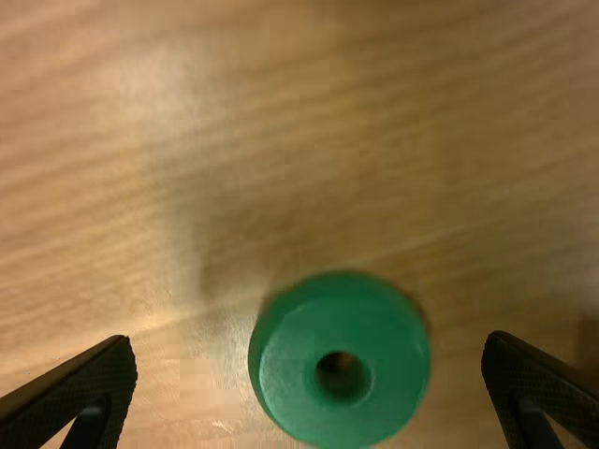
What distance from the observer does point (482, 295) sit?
12.5 centimetres

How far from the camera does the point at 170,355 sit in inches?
5.15

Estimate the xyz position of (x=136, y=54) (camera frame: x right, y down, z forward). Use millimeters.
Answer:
(-53, -53, 115)

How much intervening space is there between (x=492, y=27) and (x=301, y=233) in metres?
0.087

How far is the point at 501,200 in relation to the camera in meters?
0.120

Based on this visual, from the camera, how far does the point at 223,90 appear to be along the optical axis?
4.57 inches

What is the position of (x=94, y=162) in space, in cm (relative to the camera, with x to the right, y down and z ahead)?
(-6.9, -2.0, 12.1)

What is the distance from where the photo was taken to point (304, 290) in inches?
4.46

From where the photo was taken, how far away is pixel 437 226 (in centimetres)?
12.2

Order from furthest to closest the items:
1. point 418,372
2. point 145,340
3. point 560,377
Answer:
point 145,340
point 418,372
point 560,377

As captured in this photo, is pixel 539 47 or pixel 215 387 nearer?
pixel 539 47

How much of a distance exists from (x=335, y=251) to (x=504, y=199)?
5.8 centimetres

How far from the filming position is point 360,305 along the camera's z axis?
0.351 feet

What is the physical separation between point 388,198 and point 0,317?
14.3 centimetres

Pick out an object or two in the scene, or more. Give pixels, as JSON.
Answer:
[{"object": "dark green ring", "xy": [294, 380]}]

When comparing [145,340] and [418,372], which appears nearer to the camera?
[418,372]

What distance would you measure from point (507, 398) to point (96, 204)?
128mm

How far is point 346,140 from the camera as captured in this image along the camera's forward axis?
11.8cm
